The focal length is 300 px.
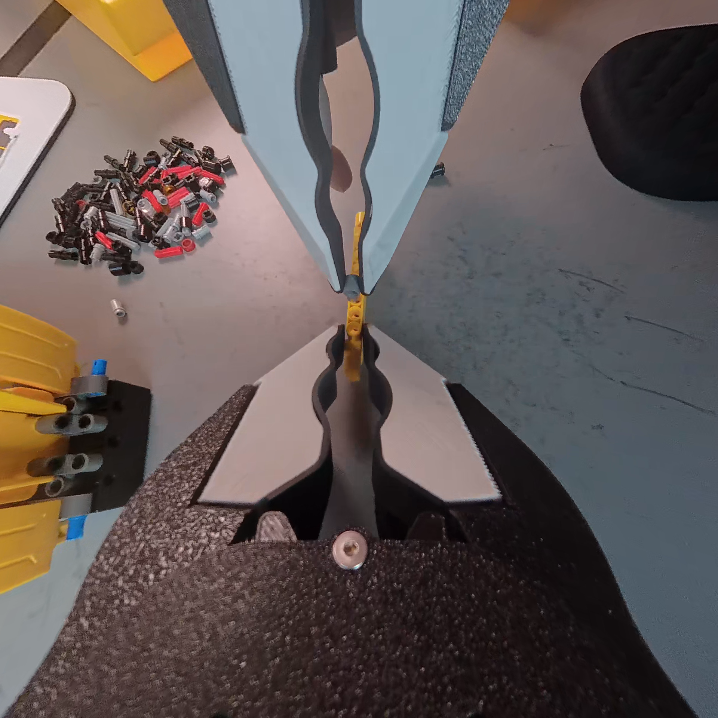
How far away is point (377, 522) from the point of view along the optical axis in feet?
0.456

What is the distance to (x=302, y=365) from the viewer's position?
0.344 feet

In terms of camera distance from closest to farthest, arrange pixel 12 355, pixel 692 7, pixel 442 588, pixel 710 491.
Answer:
pixel 442 588
pixel 12 355
pixel 710 491
pixel 692 7

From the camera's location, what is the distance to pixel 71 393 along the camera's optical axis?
13.0 cm

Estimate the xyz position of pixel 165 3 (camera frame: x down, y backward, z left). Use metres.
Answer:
(-0.091, -0.077, 0.049)

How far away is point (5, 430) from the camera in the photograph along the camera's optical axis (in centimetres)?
11.0

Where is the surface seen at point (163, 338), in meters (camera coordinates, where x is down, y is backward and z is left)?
(-0.012, -0.173, 0.112)

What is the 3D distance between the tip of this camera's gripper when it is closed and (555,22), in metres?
0.301

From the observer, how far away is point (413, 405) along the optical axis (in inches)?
3.48

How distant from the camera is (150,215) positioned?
0.646 ft

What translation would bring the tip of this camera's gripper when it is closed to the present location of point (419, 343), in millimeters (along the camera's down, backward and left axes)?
(6, -11, -33)

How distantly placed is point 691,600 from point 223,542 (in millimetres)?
187

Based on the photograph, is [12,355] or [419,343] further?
[419,343]

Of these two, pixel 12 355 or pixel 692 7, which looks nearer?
pixel 12 355

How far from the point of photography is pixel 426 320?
0.168 metres

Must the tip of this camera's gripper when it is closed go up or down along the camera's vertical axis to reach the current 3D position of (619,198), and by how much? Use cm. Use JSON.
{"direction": "up", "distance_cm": 8.3}

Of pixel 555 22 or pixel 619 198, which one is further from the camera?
pixel 555 22

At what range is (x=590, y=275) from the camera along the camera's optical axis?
0.557ft

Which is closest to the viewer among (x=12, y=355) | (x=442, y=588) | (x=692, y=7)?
(x=442, y=588)

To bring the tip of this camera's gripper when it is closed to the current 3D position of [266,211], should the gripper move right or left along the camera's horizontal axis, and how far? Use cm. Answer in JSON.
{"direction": "left", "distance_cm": 6.0}

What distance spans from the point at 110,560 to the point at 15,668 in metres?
0.160

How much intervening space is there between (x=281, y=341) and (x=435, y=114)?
12.1 centimetres

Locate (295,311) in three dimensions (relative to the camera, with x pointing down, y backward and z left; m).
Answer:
(-0.027, -0.174, 0.037)

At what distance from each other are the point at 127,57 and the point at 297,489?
34.8 centimetres

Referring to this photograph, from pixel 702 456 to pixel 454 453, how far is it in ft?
0.497

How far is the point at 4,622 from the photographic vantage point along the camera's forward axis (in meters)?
0.135

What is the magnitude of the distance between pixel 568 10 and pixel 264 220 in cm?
29.4
